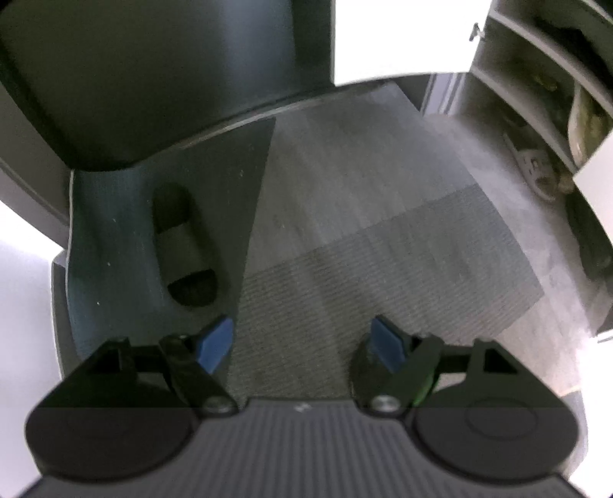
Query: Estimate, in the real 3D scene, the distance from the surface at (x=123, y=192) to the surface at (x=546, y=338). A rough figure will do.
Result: about 95 cm
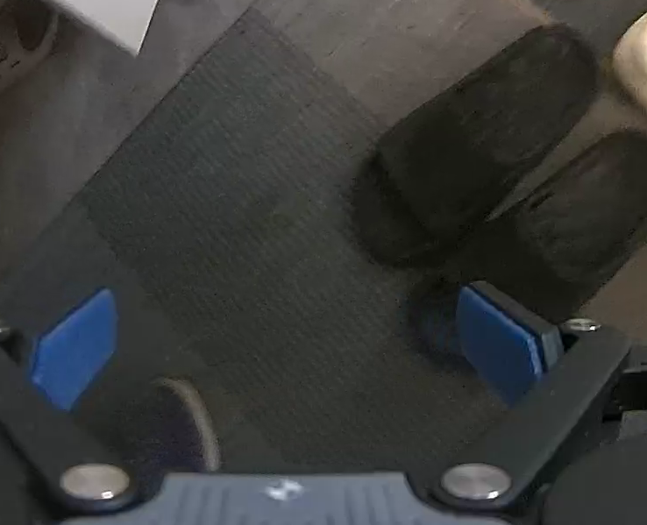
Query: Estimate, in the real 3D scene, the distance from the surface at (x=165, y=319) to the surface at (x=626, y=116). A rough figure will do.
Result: about 48 cm
